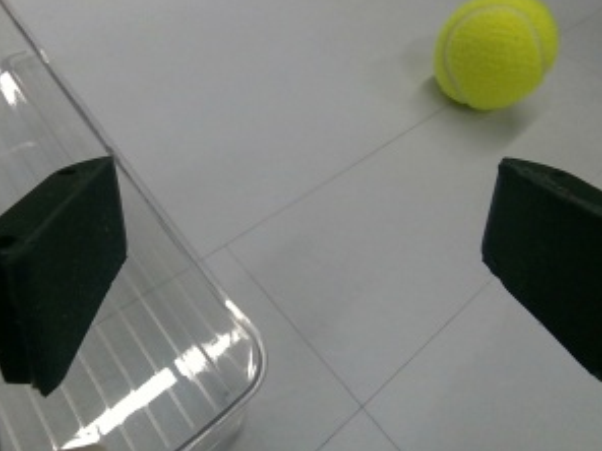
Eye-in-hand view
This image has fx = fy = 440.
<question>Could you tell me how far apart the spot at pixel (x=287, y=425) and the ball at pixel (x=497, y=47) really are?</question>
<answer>About 22.0 centimetres.</answer>
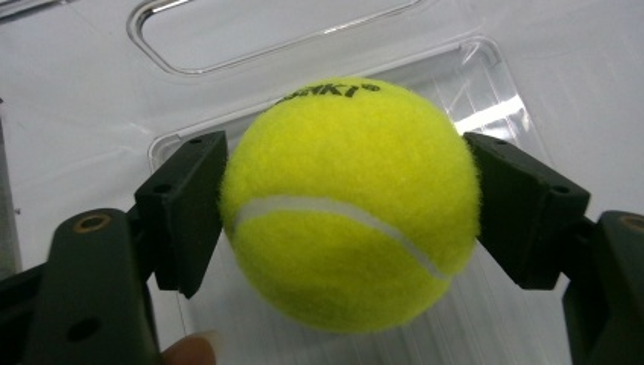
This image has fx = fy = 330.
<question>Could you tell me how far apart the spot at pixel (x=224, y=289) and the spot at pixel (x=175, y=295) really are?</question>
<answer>About 1.9 centimetres.</answer>
